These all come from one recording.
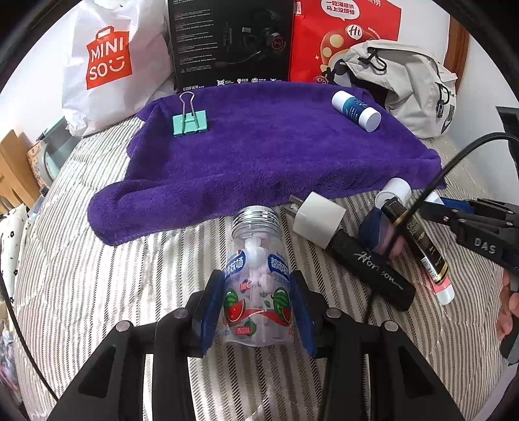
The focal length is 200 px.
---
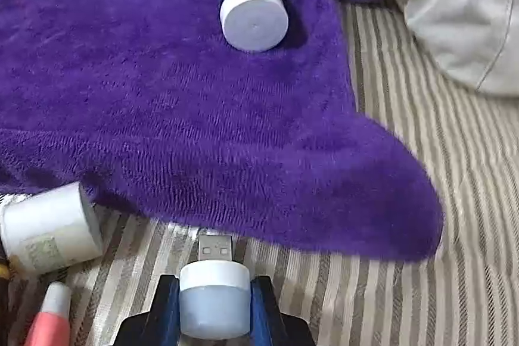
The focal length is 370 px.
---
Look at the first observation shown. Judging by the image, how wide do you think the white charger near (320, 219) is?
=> 29mm
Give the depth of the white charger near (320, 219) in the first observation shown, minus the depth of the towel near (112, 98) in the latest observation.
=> -51mm
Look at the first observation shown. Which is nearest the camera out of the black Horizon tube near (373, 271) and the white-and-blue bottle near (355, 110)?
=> The black Horizon tube
